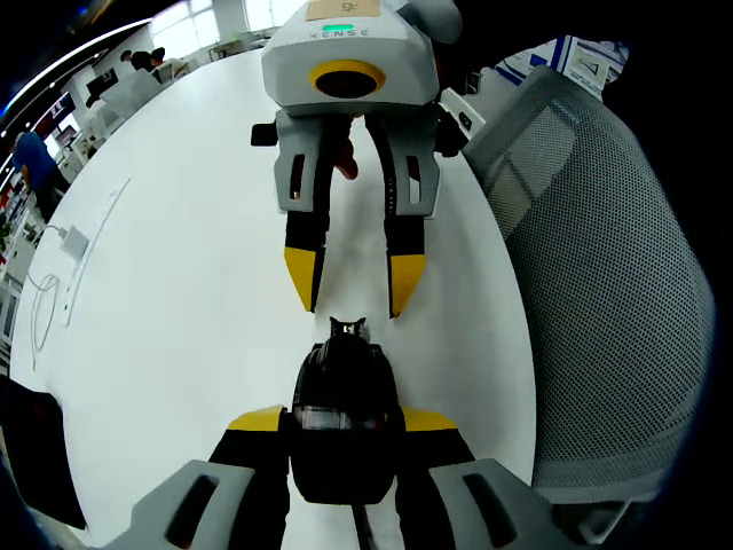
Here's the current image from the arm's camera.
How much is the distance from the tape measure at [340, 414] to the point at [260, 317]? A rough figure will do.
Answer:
The distance is about 12 cm.
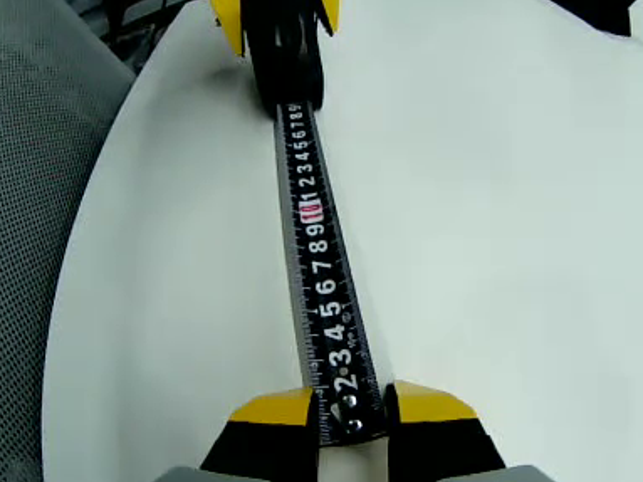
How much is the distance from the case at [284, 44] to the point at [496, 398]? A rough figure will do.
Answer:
The distance is about 21 cm.
